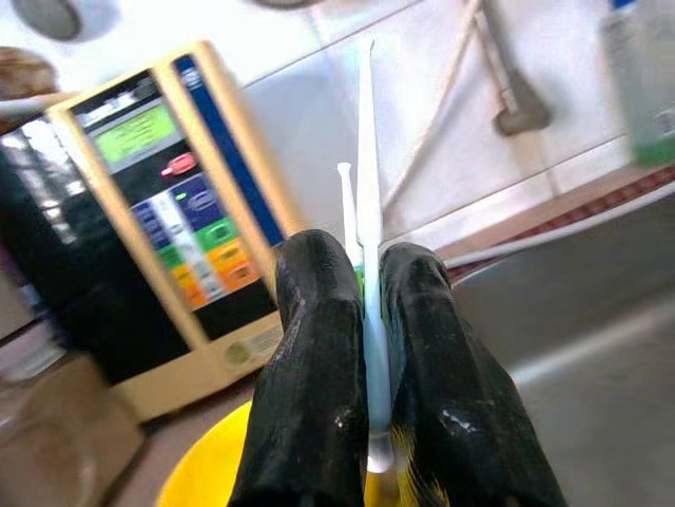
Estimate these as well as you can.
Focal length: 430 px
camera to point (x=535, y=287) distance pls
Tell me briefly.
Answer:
Looking through the camera, point (x=535, y=287) is about 44.6cm away.
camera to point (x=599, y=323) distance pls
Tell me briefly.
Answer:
Looking through the camera, point (x=599, y=323) is about 45.6cm away.
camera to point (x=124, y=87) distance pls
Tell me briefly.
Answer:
Looking through the camera, point (x=124, y=87) is about 32.0cm away.
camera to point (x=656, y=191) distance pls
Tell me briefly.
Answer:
Looking through the camera, point (x=656, y=191) is about 42.0cm away.
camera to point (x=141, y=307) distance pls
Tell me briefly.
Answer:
Looking through the camera, point (x=141, y=307) is about 35.2cm away.
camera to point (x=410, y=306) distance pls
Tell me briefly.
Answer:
Looking through the camera, point (x=410, y=306) is about 7.3cm away.
